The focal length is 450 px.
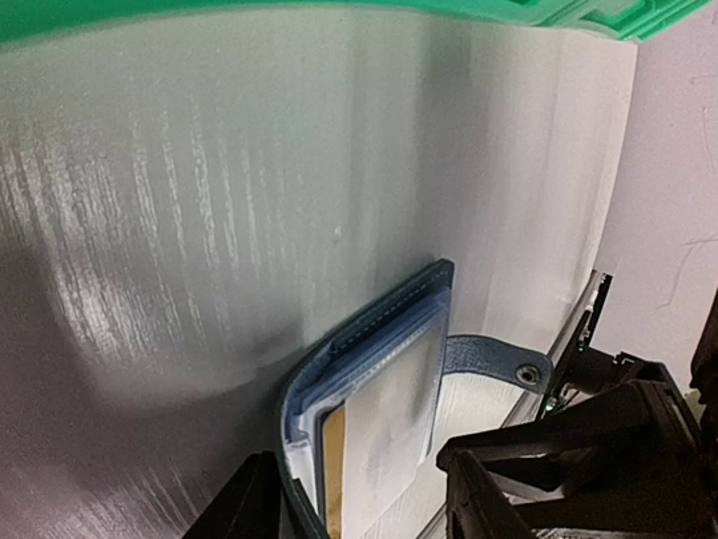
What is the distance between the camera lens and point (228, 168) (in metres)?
0.071

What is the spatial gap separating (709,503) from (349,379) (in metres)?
0.135

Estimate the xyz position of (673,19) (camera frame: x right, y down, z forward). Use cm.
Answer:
(13.5, -10.4, 14.0)

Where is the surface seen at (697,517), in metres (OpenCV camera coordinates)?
(0.111, 0.084, 0.106)

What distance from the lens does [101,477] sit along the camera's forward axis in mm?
69

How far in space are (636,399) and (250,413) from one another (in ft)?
0.465

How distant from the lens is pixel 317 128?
84 millimetres

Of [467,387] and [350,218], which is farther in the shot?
[467,387]

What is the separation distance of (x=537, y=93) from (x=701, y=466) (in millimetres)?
166

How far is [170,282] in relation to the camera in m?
0.070

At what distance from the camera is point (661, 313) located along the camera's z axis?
63.0 centimetres

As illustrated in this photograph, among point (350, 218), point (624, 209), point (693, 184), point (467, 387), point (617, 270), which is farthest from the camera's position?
point (617, 270)

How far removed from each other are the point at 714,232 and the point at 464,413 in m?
0.560

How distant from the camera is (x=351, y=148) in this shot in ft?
0.311

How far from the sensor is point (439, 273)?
0.144 metres

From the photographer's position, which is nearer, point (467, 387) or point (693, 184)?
point (467, 387)

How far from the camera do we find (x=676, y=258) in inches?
22.98

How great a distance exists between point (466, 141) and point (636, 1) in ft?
0.277

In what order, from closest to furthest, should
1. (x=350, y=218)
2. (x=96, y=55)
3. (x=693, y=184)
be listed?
(x=96, y=55)
(x=350, y=218)
(x=693, y=184)

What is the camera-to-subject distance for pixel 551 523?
11.6 centimetres

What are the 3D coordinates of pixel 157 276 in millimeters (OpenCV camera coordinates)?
(-32, 1, 68)

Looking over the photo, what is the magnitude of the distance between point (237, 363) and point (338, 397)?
0.088 feet

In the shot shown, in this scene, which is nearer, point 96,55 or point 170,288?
point 96,55
